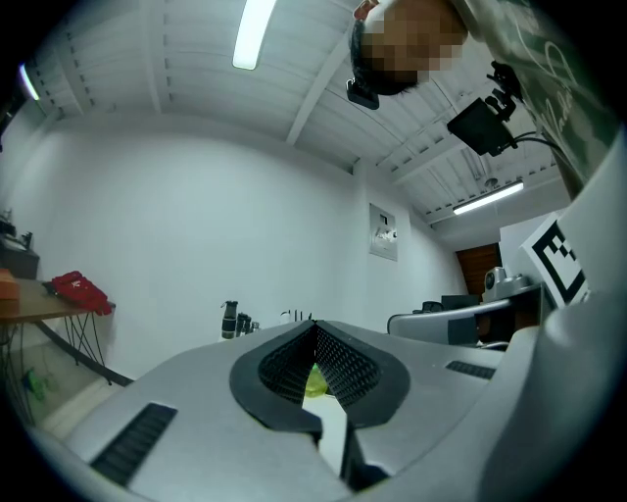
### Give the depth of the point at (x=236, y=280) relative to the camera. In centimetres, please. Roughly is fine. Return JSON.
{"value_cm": 103}

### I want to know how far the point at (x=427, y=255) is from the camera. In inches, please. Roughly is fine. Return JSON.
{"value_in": 96}

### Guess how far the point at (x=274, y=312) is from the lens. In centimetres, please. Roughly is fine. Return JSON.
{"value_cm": 111}

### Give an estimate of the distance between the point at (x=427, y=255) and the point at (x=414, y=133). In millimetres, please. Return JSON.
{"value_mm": 2158}

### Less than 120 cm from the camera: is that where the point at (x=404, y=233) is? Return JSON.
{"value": false}

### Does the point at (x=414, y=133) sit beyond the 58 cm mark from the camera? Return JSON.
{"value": true}

